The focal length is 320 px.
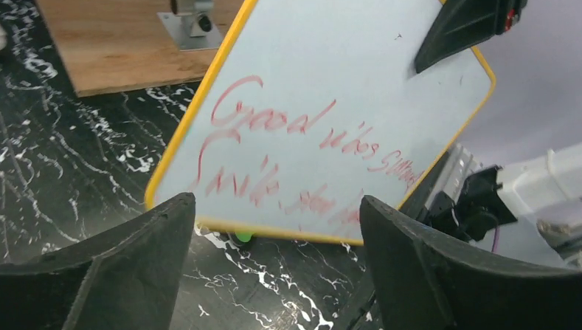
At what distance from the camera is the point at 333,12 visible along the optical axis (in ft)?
0.790

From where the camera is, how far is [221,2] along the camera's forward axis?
66.7 centimetres

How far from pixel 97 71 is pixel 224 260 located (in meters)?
0.323

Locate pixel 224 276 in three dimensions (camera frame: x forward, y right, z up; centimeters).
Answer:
(38.0, -8.0, -13.4)

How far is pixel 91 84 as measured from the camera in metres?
0.428

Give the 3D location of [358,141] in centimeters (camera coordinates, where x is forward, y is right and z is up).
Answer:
(33.6, 7.0, 2.5)

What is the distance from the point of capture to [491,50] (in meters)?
0.633

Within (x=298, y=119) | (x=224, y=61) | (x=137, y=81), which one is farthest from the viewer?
(x=137, y=81)

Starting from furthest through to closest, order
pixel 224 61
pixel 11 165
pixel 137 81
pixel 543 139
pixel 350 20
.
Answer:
pixel 543 139, pixel 137 81, pixel 11 165, pixel 350 20, pixel 224 61

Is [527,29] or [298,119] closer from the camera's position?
[298,119]

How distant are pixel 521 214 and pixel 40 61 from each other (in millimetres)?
701

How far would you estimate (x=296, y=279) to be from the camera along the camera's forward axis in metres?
0.416

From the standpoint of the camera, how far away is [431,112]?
36.9 centimetres

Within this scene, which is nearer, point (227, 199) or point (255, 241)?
point (227, 199)

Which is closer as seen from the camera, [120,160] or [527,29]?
[120,160]

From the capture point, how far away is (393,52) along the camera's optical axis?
11.39 inches

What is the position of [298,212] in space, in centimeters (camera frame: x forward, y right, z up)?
(34.9, 0.8, -5.1)

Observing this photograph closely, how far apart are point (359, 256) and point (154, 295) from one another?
16.25 inches

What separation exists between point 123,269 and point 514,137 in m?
0.807

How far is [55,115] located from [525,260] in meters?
0.841

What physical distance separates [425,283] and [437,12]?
27.9cm

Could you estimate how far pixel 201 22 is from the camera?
0.537 metres

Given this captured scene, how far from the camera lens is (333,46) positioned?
25.7 centimetres
